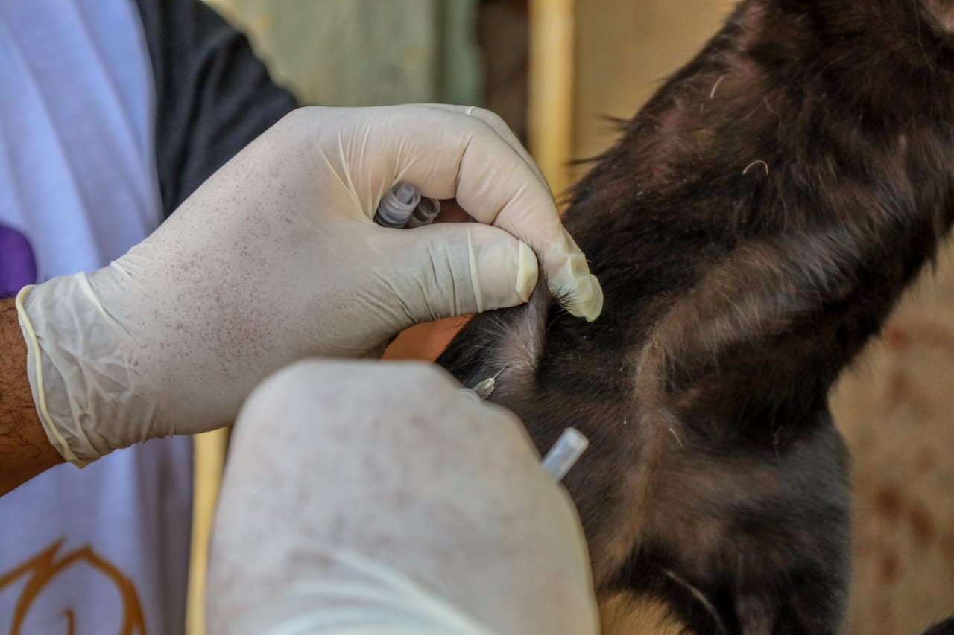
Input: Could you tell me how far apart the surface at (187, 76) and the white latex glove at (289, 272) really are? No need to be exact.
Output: 13 centimeters
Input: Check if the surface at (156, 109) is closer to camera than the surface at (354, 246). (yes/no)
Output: no
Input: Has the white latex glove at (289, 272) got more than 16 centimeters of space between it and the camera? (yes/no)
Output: yes
